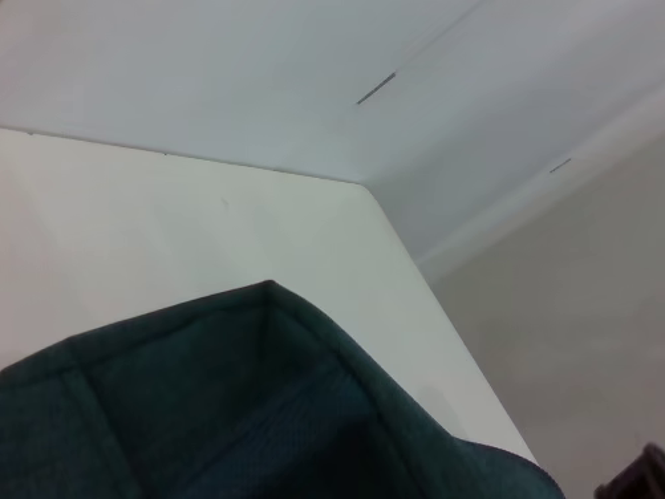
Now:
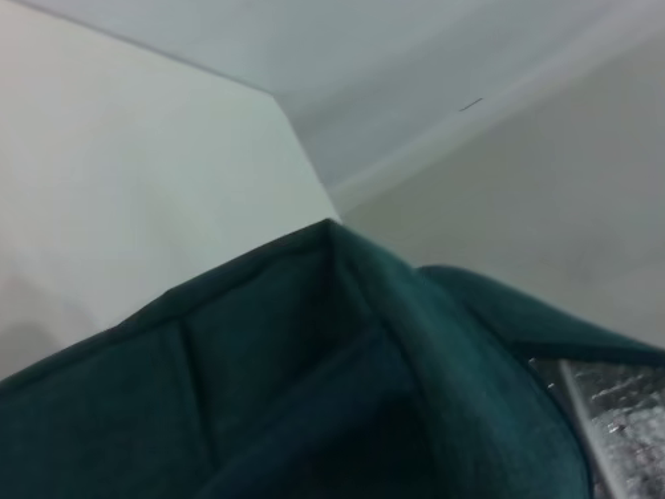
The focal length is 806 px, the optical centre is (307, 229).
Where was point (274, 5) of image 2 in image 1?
[357, 118]
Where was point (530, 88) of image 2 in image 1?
[618, 144]
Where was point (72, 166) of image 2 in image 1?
[201, 274]
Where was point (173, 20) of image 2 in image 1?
[274, 141]
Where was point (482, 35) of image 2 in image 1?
[557, 109]
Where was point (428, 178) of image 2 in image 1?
[527, 234]
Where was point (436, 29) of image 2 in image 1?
[509, 112]
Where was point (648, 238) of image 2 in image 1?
out of view
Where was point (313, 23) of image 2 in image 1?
[394, 124]
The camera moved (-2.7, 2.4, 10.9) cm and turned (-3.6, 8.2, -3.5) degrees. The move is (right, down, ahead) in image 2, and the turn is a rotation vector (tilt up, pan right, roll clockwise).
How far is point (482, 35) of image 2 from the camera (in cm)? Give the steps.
Match in image 1: (557, 109)
Lens distortion: small
With the camera's turn undone = (557, 109) rotated by (3.6, -8.2, 3.5) degrees = (445, 73)
Shift in y = 73 − 35 = 38 px
Pixels from centre = 73 − 229 = -156 px
Depth = (focal length × move down − pixels from centre × move ahead) ÷ shift = (806 × 2.4 − (-156) × 10.9) ÷ 38 = (1934.4 − (-1700.4)) ÷ 38 = 3634.8 ÷ 38 = 95.7 cm
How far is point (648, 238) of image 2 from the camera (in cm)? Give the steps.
Match in image 1: out of view, so can't triangulate
Depth ≈ 147.3 cm
